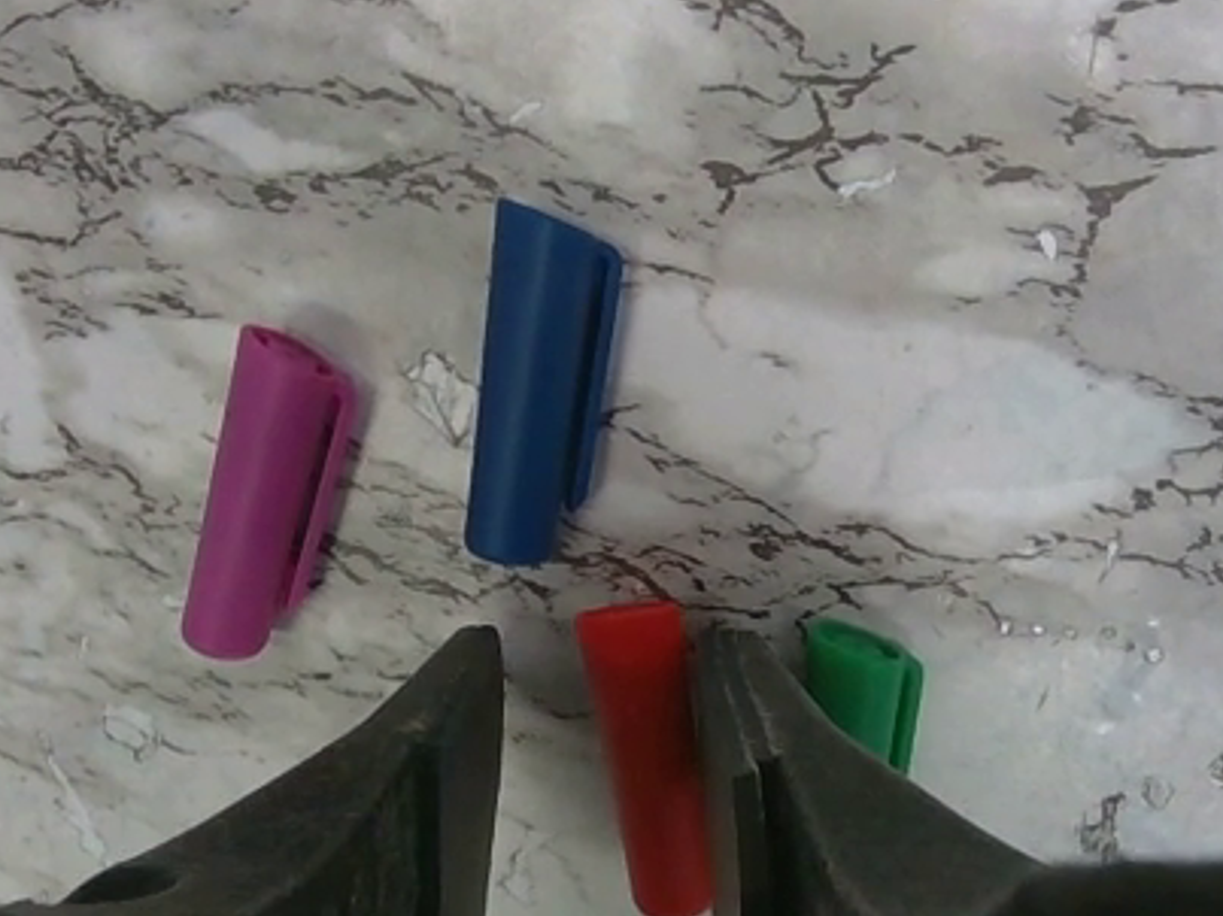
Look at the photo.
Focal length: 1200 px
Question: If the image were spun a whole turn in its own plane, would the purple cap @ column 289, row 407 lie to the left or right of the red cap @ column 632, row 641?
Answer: left

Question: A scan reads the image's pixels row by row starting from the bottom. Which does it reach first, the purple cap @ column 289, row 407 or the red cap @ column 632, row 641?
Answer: the red cap

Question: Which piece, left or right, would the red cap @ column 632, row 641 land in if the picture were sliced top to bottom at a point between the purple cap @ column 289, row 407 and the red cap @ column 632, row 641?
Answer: right

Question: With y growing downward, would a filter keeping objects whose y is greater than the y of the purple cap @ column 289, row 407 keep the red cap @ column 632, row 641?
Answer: yes

